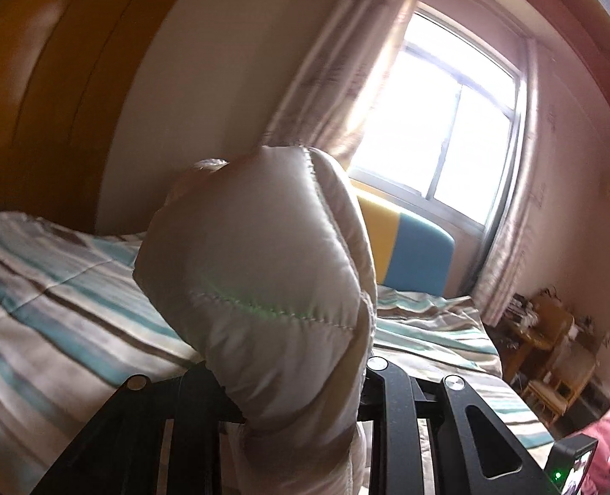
which one closer to camera, point (137, 181) or point (285, 119)? point (285, 119)
which one closer to camera, point (436, 66) or point (279, 420)? point (279, 420)
Tell me the distance from the viewpoint to point (175, 58). I need it in inches. 42.6 inches
what is distance of point (200, 112) to the camera
I need it in inches. 46.9 inches
